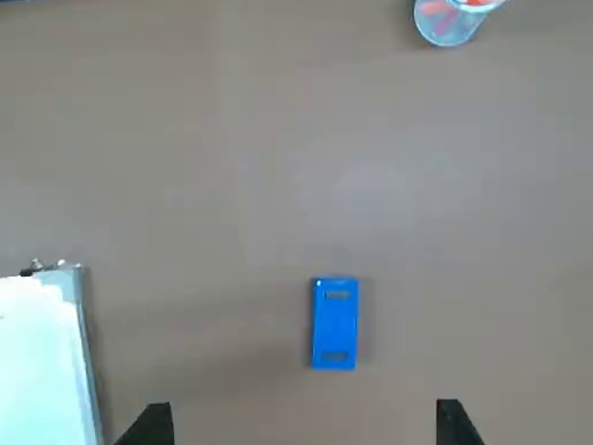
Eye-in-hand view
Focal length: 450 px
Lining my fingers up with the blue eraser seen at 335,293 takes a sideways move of 1.0 cm right.
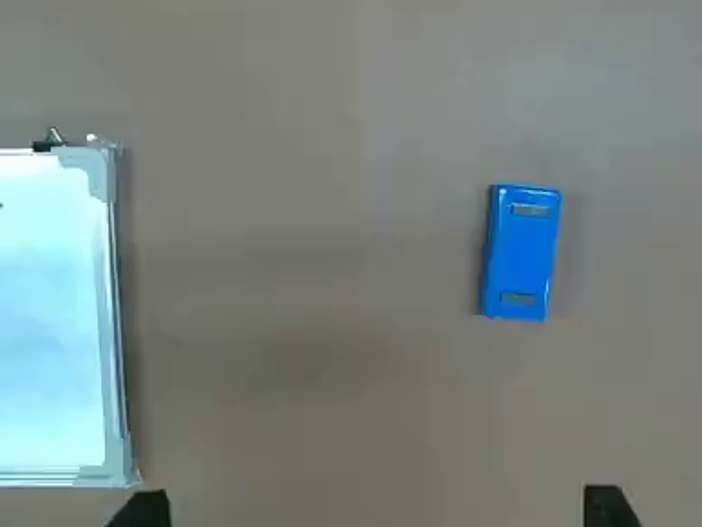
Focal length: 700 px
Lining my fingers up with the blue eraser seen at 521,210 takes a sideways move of 8.6 cm right.
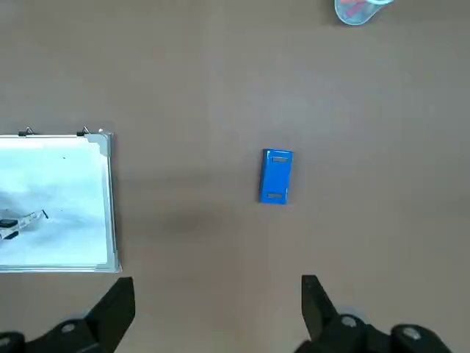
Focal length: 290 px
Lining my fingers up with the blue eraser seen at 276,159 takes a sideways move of 8.6 cm right.
